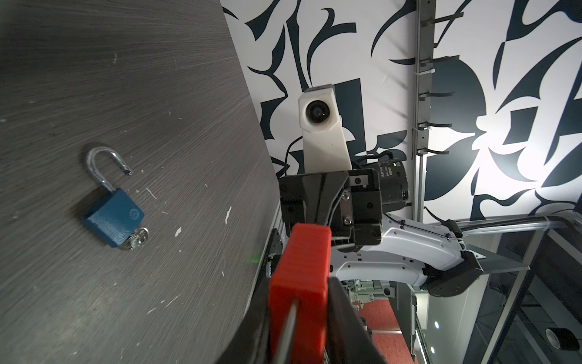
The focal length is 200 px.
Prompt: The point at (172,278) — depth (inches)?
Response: About 9.5 inches.

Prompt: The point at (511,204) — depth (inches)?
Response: About 26.7 inches.

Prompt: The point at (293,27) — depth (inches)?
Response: About 20.2 inches.

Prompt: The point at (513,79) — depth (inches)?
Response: About 20.1 inches.

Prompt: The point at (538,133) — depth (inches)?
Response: About 22.2 inches.

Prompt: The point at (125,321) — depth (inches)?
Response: About 7.4 inches.

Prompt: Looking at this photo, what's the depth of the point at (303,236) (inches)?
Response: About 3.6 inches.

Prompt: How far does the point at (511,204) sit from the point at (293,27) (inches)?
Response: About 34.0 inches.

